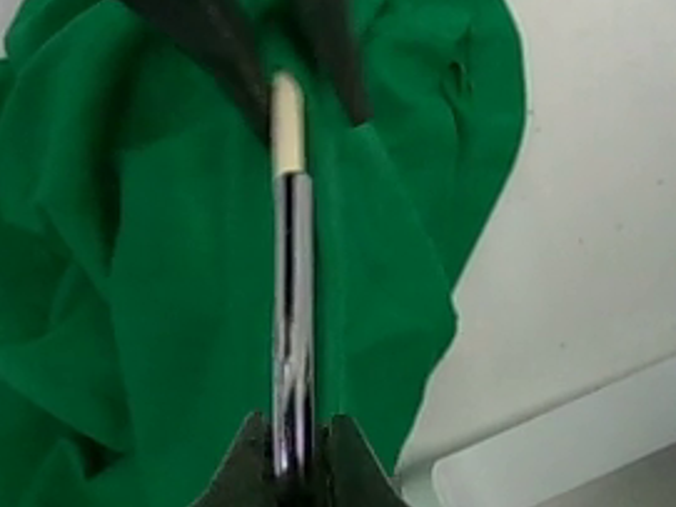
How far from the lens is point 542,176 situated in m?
0.409

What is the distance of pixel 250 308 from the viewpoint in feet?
0.858

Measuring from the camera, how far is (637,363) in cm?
38.8

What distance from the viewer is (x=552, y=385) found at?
0.382 m

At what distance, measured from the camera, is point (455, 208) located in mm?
398

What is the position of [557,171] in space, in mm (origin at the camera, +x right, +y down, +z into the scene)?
(91, -34, 410)

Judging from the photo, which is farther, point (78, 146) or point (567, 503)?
point (567, 503)

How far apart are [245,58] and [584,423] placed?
222 millimetres

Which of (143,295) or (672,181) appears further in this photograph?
(672,181)

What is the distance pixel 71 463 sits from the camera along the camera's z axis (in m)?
0.329

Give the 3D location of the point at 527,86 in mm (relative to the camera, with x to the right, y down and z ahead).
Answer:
(80, -71, 421)

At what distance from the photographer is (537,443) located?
356 mm

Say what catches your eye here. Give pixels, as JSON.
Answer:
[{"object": "hanger", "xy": [290, 303]}]

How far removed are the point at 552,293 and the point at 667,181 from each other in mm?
72

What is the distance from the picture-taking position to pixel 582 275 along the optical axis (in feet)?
1.302

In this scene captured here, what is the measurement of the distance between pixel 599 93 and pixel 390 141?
95mm

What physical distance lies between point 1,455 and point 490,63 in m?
0.251

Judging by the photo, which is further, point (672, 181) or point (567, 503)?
point (672, 181)
